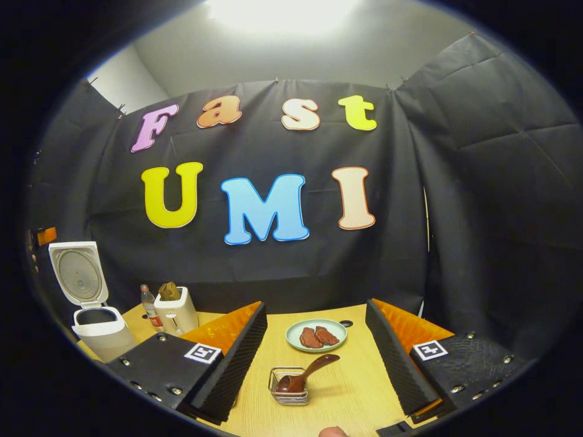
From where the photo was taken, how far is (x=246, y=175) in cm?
83.8

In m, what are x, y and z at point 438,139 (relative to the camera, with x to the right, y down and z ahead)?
(0.659, -0.426, 0.634)

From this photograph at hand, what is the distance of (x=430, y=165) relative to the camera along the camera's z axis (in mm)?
693

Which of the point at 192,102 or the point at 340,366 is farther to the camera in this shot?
the point at 192,102

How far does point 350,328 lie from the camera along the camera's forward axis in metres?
0.554

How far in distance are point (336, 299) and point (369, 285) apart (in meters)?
0.171

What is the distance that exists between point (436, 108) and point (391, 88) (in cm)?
52.8

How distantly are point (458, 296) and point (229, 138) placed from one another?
1.293 m

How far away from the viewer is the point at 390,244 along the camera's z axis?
0.789 m

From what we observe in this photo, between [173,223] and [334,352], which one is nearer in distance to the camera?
[334,352]

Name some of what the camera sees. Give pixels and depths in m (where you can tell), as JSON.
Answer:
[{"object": "small wire-edged container", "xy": [289, 391]}, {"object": "white holder", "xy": [178, 312], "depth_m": 0.507}, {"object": "pale green plate", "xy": [316, 335], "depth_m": 0.518}, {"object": "bottle", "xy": [149, 306]}, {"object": "cooker", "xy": [101, 337]}, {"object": "pale wooden counter", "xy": [344, 388]}]

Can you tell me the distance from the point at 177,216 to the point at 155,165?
1.157 feet

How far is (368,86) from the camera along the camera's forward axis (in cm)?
93.2

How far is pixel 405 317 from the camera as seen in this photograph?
3.75 inches

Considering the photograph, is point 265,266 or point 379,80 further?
point 379,80

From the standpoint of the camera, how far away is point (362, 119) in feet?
2.945

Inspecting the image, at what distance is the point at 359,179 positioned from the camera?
84.6cm

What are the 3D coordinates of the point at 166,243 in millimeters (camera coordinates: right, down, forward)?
(-596, 125, 774)
